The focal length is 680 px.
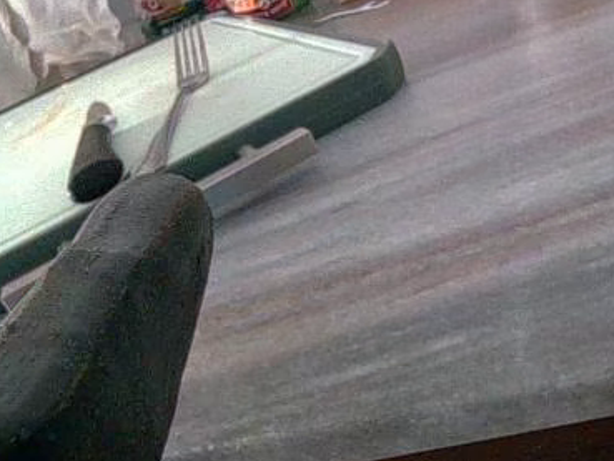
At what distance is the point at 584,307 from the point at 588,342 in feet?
0.041

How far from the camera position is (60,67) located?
84.7 cm

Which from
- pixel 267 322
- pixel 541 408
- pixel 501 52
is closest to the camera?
pixel 541 408

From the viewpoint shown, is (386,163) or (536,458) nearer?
(536,458)

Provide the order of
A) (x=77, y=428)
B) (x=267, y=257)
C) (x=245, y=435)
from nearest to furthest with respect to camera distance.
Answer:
(x=77, y=428) → (x=245, y=435) → (x=267, y=257)

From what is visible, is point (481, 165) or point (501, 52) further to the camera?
point (501, 52)

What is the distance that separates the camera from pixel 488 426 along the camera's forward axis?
0.165m

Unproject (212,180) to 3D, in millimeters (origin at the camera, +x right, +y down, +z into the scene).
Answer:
(-40, -22, 296)

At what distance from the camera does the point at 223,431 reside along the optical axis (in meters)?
0.193

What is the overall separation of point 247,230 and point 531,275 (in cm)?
13.1

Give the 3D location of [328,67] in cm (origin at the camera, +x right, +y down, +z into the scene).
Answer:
(1.2, -8.9, 36.4)

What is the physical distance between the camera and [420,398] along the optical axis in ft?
0.565

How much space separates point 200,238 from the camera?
10.0cm

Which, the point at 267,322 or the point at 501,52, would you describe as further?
the point at 501,52

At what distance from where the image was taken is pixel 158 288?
0.083m

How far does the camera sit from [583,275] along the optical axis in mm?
178

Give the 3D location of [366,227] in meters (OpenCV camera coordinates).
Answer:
(0.022, -0.001, 0.246)

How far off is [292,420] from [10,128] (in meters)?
0.444

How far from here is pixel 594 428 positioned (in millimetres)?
157

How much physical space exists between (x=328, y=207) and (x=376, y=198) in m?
0.021

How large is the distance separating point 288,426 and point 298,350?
0.085 feet

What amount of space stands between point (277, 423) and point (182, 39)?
45.5cm

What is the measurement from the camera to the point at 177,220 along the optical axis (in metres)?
0.090
